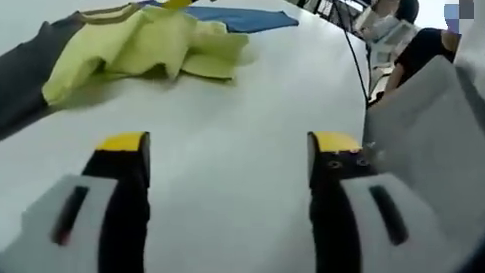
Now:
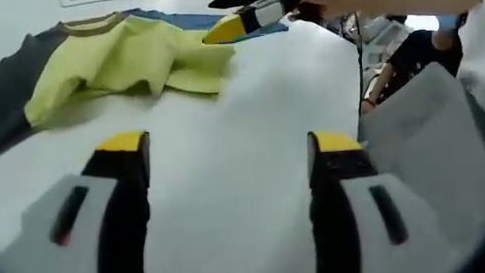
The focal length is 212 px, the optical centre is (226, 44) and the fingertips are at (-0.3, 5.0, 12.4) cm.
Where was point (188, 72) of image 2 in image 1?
[203, 58]
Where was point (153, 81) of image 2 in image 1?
[170, 65]
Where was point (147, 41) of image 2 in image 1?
[163, 29]
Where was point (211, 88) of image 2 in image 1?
[225, 74]
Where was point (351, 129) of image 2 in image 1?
[356, 124]
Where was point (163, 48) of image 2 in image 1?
[178, 36]
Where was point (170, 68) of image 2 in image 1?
[185, 54]
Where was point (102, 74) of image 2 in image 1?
[120, 58]
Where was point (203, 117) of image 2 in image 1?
[216, 102]
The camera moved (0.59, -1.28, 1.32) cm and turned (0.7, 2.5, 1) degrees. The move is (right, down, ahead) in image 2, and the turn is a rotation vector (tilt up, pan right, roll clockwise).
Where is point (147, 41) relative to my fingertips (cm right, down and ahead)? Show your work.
Same point in image 1: (163, 29)
Lens distortion: small
Without the rotation = (163, 29) rotated by (-0.7, -2.5, -1) degrees = (153, 33)
Disparity in y = 33 - 41 = -8 px, too small to triangulate
Estimated depth: about 28.2 cm
Right of the camera: about -11.1 cm
Down from the camera: about -0.4 cm
From the fingertips = (right, down, depth) - fingertips = (-11.1, -0.4, 28.2) - (-0.3, 5.0, 12.4) = (-10.8, -5.4, 15.8) cm
Between the fingers? no
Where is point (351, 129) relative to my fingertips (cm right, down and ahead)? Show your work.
Same point in image 1: (356, 124)
Lens distortion: too large to triangulate
Estimated depth: about 26.5 cm
Right of the camera: about 19.2 cm
Down from the camera: about 13.1 cm
From the fingertips = (right, down, depth) - fingertips = (19.2, 13.1, 26.5) - (-0.3, 5.0, 12.4) = (19.5, 8.1, 14.1) cm
Between the fingers? no
